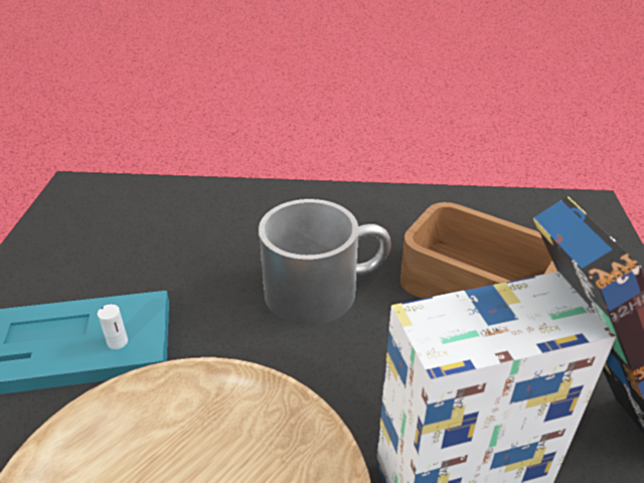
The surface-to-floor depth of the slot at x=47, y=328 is 0.3 cm.
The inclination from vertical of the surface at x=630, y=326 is 0 deg.
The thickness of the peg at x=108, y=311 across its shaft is 1.5 cm.
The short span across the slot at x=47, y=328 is 2.3 cm.
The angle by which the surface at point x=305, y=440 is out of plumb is 58 deg.
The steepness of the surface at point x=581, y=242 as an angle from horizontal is 31 deg.
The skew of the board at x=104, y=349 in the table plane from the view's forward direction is 81 deg.
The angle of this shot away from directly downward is 52 deg.
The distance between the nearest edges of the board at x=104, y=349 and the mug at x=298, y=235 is 8.3 cm.
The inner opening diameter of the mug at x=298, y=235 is 7.2 cm.
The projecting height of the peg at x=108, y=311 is 3.3 cm.
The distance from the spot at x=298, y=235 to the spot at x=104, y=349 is 18.8 cm.
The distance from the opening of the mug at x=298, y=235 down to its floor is 6.8 cm.
